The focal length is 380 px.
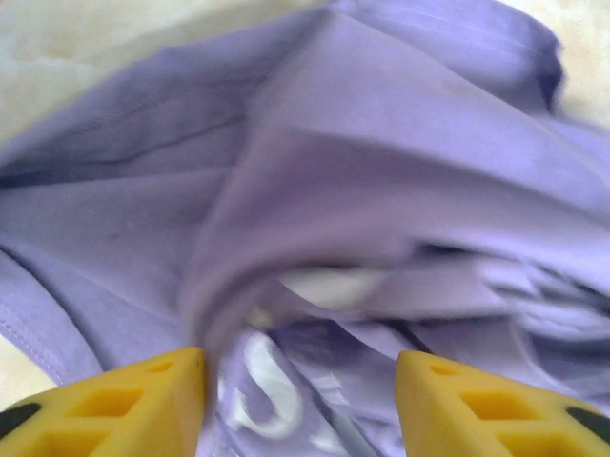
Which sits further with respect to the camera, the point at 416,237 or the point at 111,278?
the point at 111,278

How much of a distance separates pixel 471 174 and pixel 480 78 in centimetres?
14.0

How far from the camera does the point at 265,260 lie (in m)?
0.111

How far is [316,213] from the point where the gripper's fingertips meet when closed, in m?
0.046

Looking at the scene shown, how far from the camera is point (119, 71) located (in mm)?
160

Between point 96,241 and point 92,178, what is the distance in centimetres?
2.7

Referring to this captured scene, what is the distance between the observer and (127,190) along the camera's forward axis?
6.41 inches

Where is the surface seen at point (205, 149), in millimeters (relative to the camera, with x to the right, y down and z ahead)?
(-43, -38, 173)

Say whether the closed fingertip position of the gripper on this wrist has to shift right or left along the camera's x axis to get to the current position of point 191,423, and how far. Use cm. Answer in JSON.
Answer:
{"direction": "left", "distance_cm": 2.5}

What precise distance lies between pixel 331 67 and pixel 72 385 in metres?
0.115

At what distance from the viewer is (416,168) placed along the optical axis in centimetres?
11.3

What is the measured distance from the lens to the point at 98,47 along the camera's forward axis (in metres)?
0.157

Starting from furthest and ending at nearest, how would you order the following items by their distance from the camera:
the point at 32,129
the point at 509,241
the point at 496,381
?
the point at 32,129 > the point at 509,241 > the point at 496,381

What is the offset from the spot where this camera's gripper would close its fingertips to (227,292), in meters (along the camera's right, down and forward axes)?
(-0.022, -0.016, 0.019)

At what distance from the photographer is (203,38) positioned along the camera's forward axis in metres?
0.169

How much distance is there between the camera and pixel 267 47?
0.164m

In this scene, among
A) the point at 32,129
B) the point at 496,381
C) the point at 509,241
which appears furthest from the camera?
the point at 32,129

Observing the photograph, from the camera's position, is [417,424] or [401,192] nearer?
[417,424]

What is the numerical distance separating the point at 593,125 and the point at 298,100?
225 millimetres

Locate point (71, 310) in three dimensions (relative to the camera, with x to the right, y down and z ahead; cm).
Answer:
(-9.7, 3.4, 15.9)

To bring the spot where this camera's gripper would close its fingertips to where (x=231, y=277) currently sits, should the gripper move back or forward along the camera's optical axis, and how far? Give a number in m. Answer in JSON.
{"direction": "forward", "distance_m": 0.019}

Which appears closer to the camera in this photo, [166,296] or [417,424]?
[417,424]

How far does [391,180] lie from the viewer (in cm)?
11.4

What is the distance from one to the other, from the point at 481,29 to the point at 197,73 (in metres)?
0.164

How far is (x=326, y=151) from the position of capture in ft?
0.395

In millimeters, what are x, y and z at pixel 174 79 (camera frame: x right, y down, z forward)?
(-55, -68, 166)

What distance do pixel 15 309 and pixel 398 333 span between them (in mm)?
152
